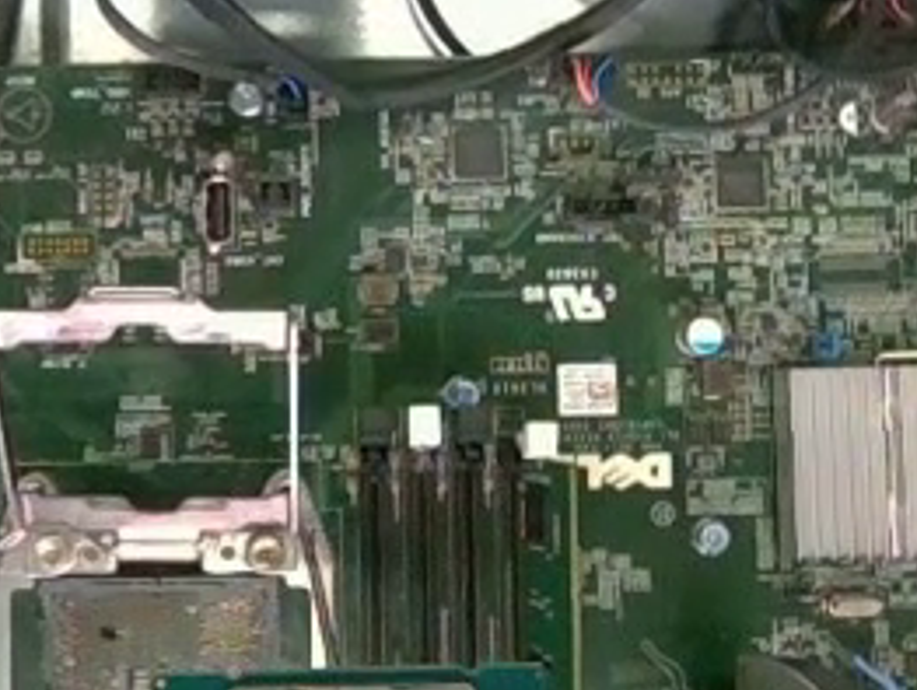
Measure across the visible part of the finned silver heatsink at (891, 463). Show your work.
Real span ≈ 4.2 cm
Edges: (887, 365), (896, 561)
Apparent span = √((896 − 887)² + (561 − 365)²) = 196 px
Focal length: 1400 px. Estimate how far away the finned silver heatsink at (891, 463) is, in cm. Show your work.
Distance from the camera = focal length × real span ÷ apparent span = 1400 × 4.2 ÷ 196 = 30.0 cm
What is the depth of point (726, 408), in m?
0.305
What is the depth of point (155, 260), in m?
0.311
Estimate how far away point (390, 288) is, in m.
0.307
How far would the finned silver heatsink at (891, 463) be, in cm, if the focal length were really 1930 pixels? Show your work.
Distance from the camera = focal length × real span ÷ apparent span = 1930 × 4.2 ÷ 196 = 41.4 cm
